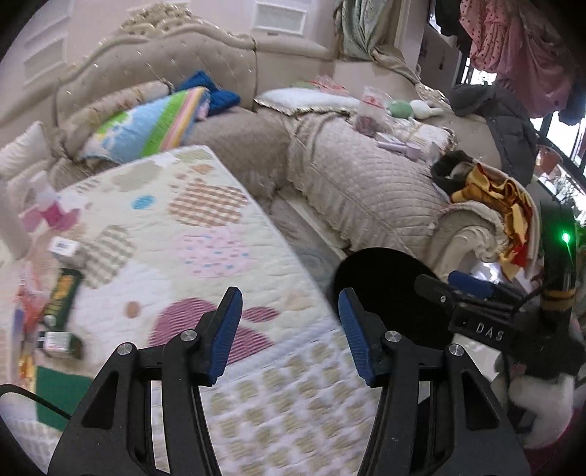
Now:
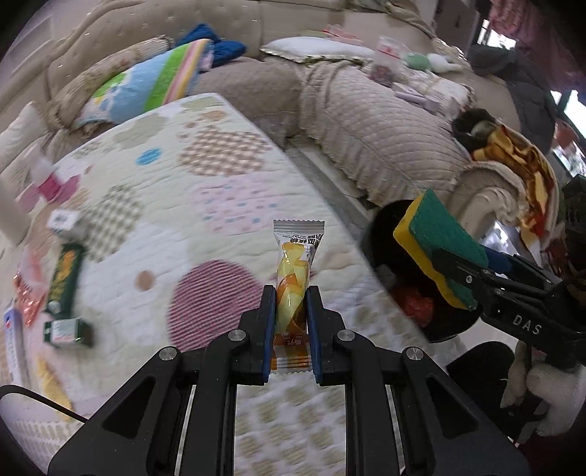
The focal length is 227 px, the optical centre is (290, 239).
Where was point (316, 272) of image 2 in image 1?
[278, 312]
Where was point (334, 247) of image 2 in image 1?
[296, 291]
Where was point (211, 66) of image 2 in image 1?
[207, 115]
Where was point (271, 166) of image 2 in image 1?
[247, 219]
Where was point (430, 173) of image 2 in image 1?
[409, 220]
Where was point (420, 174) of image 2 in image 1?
[399, 221]
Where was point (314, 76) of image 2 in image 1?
[302, 128]
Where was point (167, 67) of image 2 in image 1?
[166, 113]
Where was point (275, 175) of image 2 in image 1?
[250, 227]
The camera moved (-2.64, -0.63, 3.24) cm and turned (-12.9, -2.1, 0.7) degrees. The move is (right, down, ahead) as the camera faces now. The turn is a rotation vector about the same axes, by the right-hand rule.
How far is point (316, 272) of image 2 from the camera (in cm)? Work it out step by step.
Same point in image 1: (278, 312)
Lens distortion: small
Corrected for the turn = (278, 312) rotated by (12.9, 2.1, -0.7) degrees = (287, 259)
Shift in x = 287 - 316 = -29 px
Pixels from centre = 287 - 290 = -3 px
Depth = (focal length · move right - pixels from centre · move ahead) / shift = (227 · (-2.64) - (-3) · 3.24) / (-29) = (-599.28 - (-9.72)) / (-29) = -589.56 / (-29) = 20.3 cm
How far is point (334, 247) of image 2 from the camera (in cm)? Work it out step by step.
Same point in image 1: (296, 291)
Lens distortion: small
Corrected for the turn = (296, 291) rotated by (12.9, 2.1, -0.7) degrees = (304, 239)
Shift in x = 304 - 334 = -30 px
Pixels from centre = 304 - 290 = 14 px
Depth = (focal length · move right - pixels from centre · move ahead) / shift = (227 · (-2.64) - 14 · 3.24) / (-30) = (-599.28 - 45.36) / (-30) = -644.64 / (-30) = 21.5 cm
